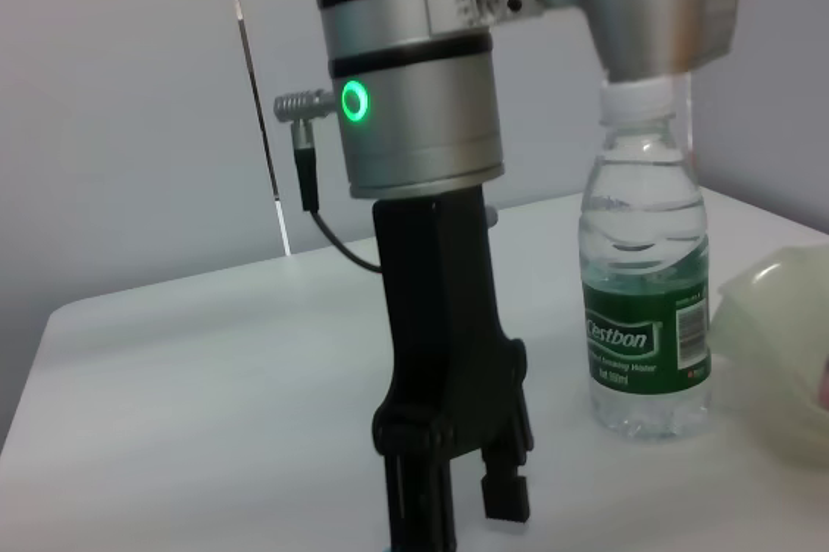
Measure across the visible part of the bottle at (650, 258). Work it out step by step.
Actual size ≈ 5.7 cm
Edge pixels: (581, 260), (707, 257)
Size in the image = √((707 − 581)² + (260 − 257)²) = 126 px
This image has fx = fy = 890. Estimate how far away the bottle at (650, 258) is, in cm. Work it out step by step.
Distance = focal length × actual size ÷ size in the image = 890 × 5.7 ÷ 126 = 40.3 cm
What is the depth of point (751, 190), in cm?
79.0
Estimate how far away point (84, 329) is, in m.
0.737
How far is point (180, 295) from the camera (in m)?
0.777
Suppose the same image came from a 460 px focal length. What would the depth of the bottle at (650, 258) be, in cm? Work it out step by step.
Distance = focal length × actual size ÷ size in the image = 460 × 5.7 ÷ 126 = 20.8 cm
